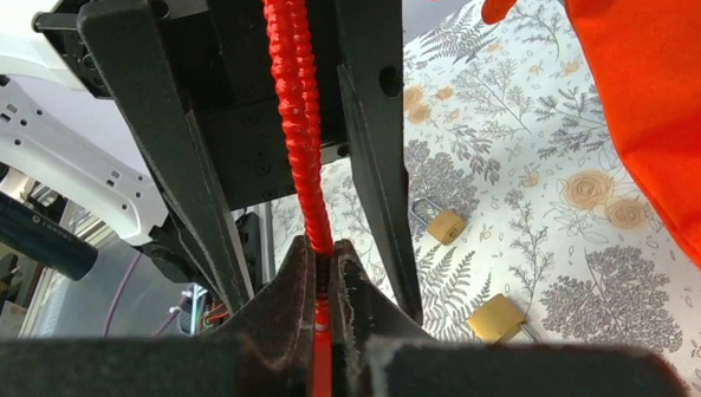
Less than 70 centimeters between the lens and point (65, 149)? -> Yep
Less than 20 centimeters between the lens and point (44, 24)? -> Nope
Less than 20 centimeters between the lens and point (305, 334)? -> Yep
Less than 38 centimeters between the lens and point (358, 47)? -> Yep
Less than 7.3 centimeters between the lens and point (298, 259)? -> Nope
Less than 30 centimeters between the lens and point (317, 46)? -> Yep
